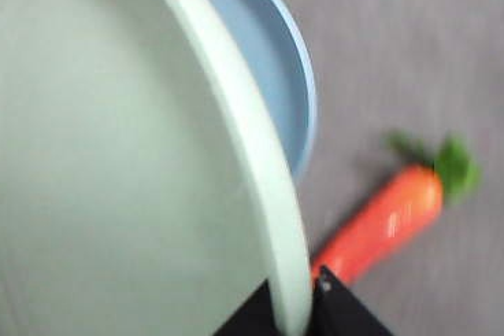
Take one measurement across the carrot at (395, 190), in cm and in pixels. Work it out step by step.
True span ≈ 13.9 cm
Edge pixels: (322, 250), (459, 140)
Span in pixels = √((459 - 322)² + (250 - 140)²) = 176 px
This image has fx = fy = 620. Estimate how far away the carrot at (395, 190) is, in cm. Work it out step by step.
Distance from the camera = focal length · true span / span in pixels = 620 · 13.9 / 176 = 49.0 cm
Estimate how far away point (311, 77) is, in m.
0.381
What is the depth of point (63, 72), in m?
0.174
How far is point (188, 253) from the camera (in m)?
0.156
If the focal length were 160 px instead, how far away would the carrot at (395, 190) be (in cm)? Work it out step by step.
Distance from the camera = focal length · true span / span in pixels = 160 · 13.9 / 176 = 12.6 cm
